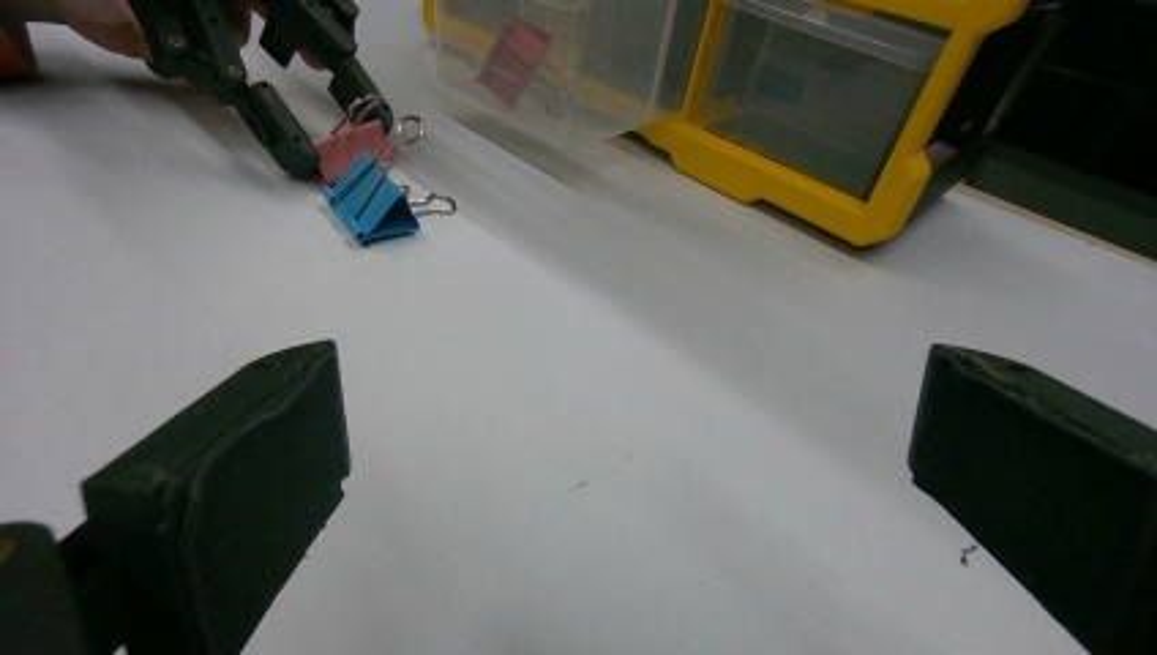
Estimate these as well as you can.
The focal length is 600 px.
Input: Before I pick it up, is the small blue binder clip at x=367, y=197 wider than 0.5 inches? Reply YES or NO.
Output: YES
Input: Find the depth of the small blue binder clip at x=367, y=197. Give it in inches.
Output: The camera is 9.9 inches from the small blue binder clip at x=367, y=197.
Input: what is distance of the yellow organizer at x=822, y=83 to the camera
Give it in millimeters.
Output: 292 millimeters.
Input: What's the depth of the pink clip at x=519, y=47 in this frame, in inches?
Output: About 11.6 inches from the camera.
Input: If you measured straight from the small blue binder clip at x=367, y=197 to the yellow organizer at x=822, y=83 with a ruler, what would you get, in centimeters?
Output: About 22.5 centimeters, straight-line.
